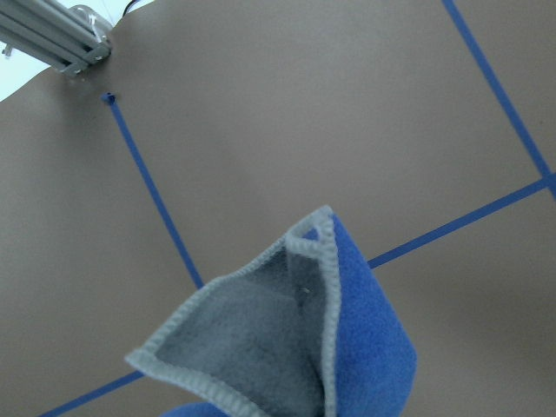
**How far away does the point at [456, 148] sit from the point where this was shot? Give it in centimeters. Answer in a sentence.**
The depth of the point at [456, 148] is 42.8 centimeters.

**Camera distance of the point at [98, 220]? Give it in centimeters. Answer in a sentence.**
The point at [98, 220] appears at a camera distance of 50.7 centimeters.

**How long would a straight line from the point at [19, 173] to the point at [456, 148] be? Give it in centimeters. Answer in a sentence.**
A straight line from the point at [19, 173] to the point at [456, 148] would be 54.2 centimeters long.

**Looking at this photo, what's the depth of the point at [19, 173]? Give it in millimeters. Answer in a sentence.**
The point at [19, 173] is at a depth of 529 millimeters.

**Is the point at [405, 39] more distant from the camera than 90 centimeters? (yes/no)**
No

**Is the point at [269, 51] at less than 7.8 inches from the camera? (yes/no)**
No

